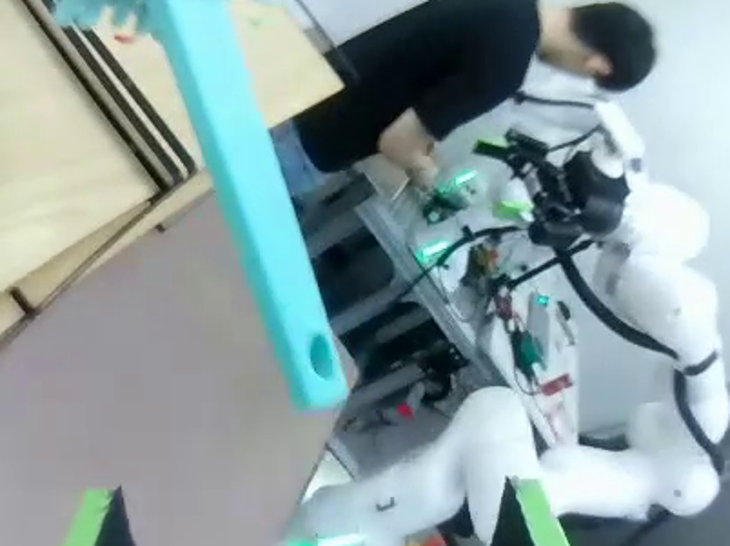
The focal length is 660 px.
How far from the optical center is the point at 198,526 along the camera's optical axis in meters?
0.702

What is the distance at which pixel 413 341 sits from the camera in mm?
2729

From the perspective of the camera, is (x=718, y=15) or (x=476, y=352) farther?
(x=718, y=15)

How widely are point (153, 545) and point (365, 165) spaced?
141.4 centimetres

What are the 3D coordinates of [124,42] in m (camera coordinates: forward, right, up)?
(0.429, -0.168, 0.167)

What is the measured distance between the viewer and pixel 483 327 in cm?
219.0

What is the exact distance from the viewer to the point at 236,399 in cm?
86.3

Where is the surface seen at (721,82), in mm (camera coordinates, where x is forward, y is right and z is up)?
(2954, 1829, 999)

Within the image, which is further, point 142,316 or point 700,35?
point 700,35

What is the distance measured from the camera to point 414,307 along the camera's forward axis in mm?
2662

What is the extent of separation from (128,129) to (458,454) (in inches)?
29.44

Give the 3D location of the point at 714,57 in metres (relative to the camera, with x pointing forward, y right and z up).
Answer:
(2.914, 1.777, 1.118)

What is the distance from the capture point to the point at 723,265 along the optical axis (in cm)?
333.7

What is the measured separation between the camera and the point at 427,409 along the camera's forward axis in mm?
3087

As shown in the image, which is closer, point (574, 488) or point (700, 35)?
point (574, 488)

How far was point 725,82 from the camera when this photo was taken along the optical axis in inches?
116.15

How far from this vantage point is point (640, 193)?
0.758 metres

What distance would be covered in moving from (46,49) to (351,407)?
2.092m

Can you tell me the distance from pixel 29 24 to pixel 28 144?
10.2 centimetres

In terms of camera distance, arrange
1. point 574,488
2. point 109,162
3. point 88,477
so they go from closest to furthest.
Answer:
point 109,162 < point 88,477 < point 574,488

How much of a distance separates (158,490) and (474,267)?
1.791 metres

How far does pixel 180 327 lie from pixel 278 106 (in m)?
0.378

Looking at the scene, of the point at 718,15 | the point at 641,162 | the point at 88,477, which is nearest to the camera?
the point at 88,477
